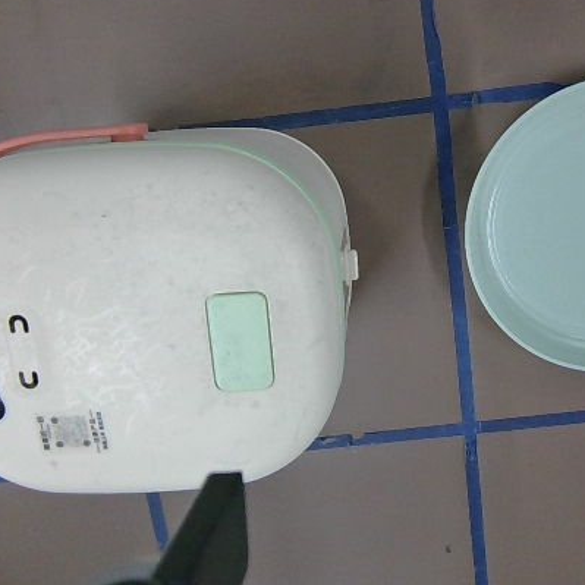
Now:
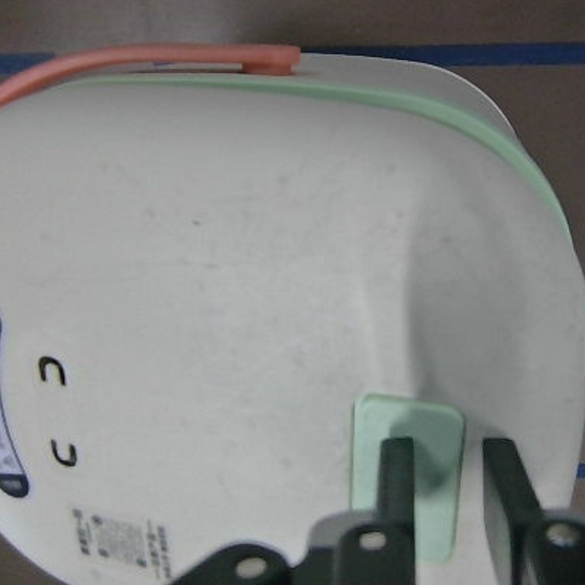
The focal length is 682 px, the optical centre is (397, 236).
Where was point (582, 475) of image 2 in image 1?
[440, 435]
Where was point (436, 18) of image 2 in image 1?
[272, 97]
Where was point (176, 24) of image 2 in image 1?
[85, 119]
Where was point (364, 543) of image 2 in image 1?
on the gripper
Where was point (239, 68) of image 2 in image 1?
[111, 136]
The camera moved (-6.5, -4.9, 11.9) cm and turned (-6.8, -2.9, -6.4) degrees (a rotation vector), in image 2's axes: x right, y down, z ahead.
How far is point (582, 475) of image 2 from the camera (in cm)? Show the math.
Match in image 1: (440, 435)
Lens distortion: small
Without the rotation = (440, 435) rotated by (6.8, 2.9, 6.4) degrees = (456, 356)
Disparity in x = 456 - 582 = -126 px
Pixels from centre = 456 - 397 = 59 px
Depth = (focal length * move right - pixels from centre * move ahead) / disparity = (682 * (-6.5) - 59 * 11.9) / (-126) = (-4433 - 702.1) / (-126) = -5135.1 / (-126) = 40.8 cm
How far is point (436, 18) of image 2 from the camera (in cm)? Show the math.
Match in image 1: (272, 97)
Lens distortion: small
Without the rotation = (272, 97) rotated by (6.8, 2.9, 6.4) degrees = (325, 0)
Disparity in x = 325 - 436 = -111 px
Pixels from centre = 325 - 397 = -72 px
Depth = (focal length * move right - pixels from centre * move ahead) / disparity = (682 * (-6.5) - (-72) * 11.9) / (-111) = (-4433 - (-856.8)) / (-111) = -3576.2 / (-111) = 32.2 cm
